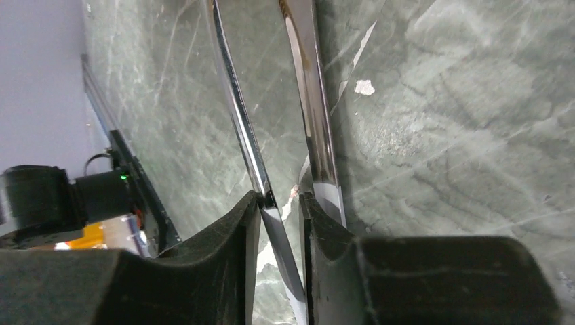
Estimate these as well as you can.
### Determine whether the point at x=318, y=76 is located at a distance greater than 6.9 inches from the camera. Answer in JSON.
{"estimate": false}

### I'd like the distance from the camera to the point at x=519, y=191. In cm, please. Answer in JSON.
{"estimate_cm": 8.4}

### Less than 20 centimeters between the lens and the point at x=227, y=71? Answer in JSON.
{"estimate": true}

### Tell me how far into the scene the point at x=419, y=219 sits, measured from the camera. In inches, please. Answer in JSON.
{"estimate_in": 4.3}

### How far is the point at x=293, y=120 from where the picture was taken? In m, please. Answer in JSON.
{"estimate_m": 0.149}

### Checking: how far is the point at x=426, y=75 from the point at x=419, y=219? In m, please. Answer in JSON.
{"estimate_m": 0.052}

